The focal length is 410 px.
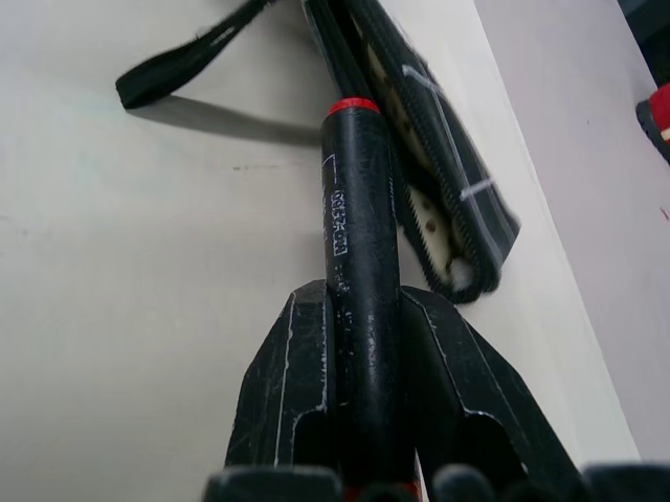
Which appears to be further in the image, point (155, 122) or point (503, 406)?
point (155, 122)

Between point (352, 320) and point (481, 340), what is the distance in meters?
0.026

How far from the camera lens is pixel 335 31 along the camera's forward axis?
13.0 centimetres

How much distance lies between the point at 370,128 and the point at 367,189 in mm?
20

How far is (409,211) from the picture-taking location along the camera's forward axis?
13.8 cm

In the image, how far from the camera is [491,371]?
0.213 ft

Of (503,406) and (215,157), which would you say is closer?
(503,406)

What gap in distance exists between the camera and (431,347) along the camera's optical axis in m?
0.070

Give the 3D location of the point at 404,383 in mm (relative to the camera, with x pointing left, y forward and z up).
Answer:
(-15, 82, -26)

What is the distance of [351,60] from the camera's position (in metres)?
0.128

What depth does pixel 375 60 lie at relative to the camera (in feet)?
0.437

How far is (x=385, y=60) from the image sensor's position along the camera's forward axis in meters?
0.134

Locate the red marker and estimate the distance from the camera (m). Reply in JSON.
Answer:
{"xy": [361, 272], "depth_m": 0.092}

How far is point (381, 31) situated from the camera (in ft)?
0.431

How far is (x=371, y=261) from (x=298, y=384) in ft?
0.126

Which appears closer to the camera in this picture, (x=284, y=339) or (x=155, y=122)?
(x=284, y=339)

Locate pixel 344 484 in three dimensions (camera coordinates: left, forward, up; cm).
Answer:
(-0.3, 7.3, -4.2)

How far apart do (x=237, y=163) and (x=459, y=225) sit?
9.1cm
